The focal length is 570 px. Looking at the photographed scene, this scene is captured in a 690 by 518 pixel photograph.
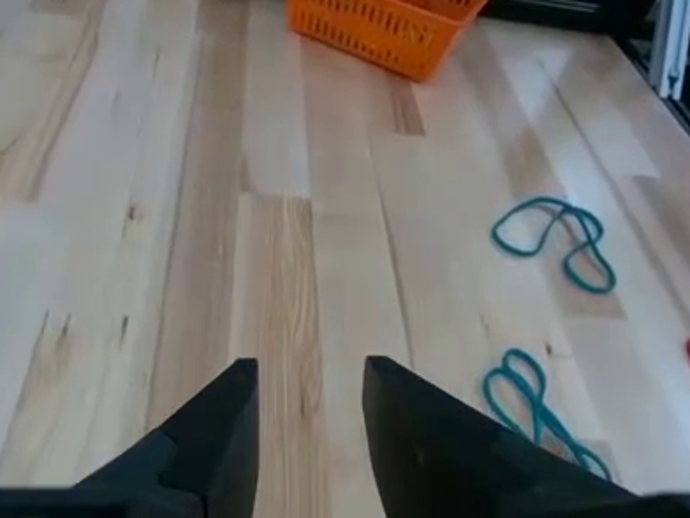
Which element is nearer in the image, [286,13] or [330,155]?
[330,155]

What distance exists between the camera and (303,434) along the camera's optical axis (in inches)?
9.48

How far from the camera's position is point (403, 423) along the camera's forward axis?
0.09 m

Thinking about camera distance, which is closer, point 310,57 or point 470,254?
point 470,254

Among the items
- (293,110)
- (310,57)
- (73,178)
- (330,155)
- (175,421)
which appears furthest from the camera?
(310,57)

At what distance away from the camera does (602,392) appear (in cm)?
29.9

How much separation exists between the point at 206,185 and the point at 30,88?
0.15 meters

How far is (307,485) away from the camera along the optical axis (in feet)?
0.74

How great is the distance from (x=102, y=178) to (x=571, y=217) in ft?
0.97

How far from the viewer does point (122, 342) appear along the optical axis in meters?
0.25

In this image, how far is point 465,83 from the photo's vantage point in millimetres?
489

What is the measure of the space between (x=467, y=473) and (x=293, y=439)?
0.599 ft

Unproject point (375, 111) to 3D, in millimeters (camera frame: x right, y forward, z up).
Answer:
(21, 430, 107)

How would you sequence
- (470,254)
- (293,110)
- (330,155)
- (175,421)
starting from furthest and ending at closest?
(293,110) → (330,155) → (470,254) → (175,421)

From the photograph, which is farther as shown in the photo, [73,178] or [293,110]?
[293,110]

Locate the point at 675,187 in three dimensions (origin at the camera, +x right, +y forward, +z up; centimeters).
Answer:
(23.5, 44.7, 5.1)

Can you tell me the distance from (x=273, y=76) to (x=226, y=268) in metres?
0.20

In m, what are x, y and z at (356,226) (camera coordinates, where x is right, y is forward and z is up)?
(0.006, 0.340, 0.019)

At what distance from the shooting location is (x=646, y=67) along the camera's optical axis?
0.58m

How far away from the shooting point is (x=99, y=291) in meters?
0.26

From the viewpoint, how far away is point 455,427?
78mm

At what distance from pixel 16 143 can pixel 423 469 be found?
333 millimetres
